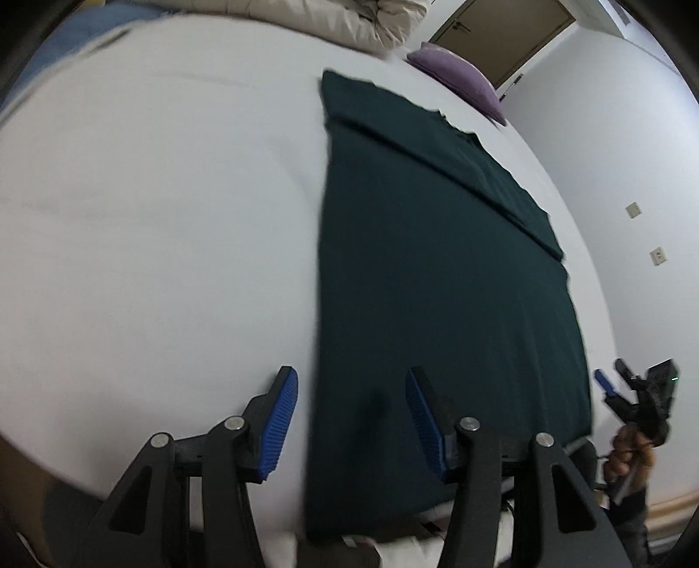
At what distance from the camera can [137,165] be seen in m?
0.13

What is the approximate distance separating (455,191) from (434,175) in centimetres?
2.8

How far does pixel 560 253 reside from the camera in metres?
0.37

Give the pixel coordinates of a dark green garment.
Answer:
[437, 271]

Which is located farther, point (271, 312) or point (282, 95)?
point (282, 95)

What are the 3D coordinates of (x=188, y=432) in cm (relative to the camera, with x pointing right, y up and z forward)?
(-7.8, -6.3, 10.4)

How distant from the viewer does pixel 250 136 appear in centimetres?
18.8

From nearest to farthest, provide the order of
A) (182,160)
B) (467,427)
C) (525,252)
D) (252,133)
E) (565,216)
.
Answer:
1. (467,427)
2. (182,160)
3. (252,133)
4. (525,252)
5. (565,216)

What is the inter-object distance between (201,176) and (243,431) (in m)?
0.17

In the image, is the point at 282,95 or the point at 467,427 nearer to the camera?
the point at 467,427

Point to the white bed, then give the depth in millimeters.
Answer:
(153, 218), 131 millimeters

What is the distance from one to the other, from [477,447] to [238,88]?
34.9cm

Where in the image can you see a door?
[502,34]

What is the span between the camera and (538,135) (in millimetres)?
1522

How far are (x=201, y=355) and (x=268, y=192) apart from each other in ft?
0.39

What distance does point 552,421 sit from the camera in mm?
206

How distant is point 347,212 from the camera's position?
18.9 centimetres

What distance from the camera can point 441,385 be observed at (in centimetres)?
16.4

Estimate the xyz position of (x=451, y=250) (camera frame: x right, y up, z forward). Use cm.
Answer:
(8.7, 4.5, 21.5)

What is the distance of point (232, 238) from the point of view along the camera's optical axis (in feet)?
0.50
